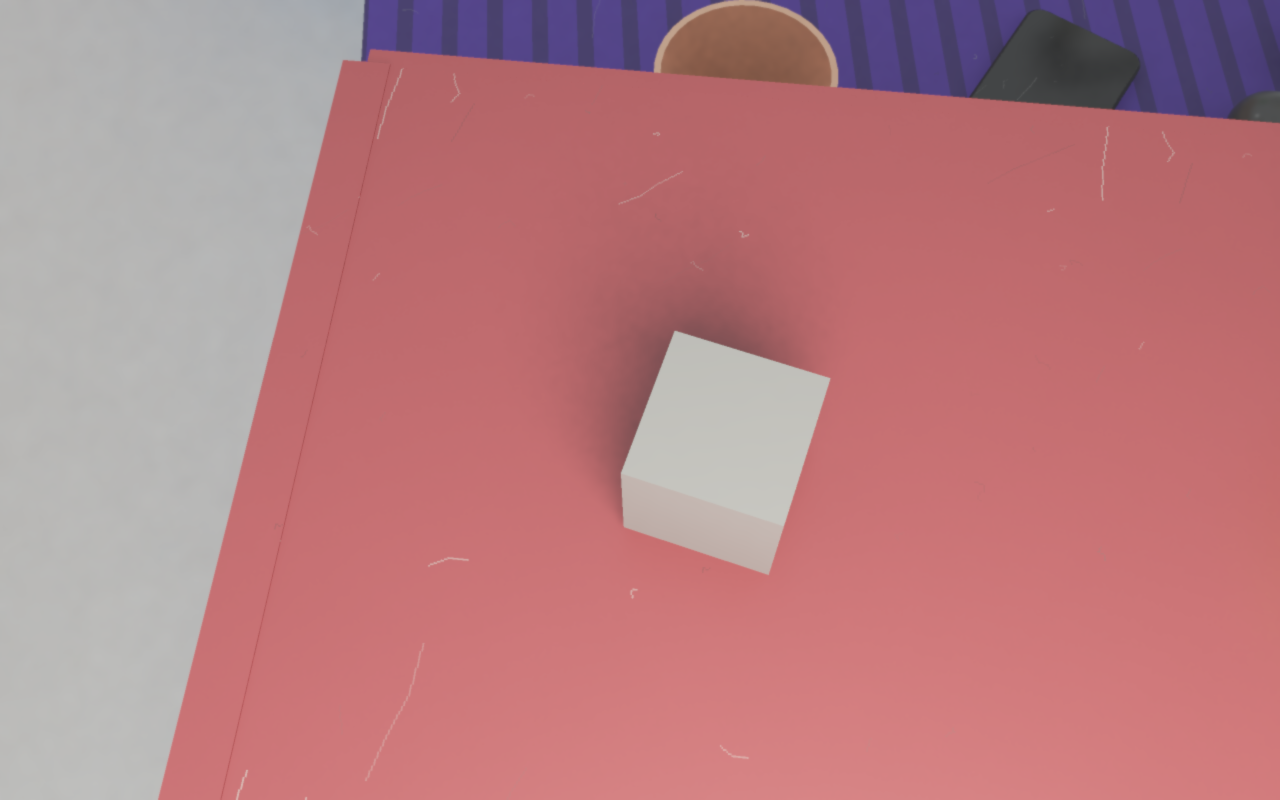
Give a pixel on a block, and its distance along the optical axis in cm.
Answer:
[720, 451], 18.8 cm

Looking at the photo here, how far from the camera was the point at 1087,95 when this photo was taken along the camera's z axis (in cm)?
69.5

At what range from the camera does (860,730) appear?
0.643 feet

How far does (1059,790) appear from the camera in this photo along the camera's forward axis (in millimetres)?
192

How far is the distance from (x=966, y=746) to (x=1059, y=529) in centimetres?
4.0

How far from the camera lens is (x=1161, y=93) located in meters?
0.706

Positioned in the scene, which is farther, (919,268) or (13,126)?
(13,126)

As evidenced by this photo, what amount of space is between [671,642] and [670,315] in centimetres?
5.9

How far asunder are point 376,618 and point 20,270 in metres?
1.639

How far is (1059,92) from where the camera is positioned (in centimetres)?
69.6

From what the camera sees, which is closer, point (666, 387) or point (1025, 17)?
point (666, 387)

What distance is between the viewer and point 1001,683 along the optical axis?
19.9cm

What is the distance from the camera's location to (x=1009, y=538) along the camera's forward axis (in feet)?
0.684

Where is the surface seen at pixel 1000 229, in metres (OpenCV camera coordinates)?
(0.066, -0.031, 0.233)

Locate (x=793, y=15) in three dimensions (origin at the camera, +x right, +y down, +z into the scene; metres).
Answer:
(0.072, -0.179, 0.589)

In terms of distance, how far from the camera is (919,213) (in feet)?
0.769

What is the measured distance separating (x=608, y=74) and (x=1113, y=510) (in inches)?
4.89

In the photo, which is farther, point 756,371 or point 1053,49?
point 1053,49
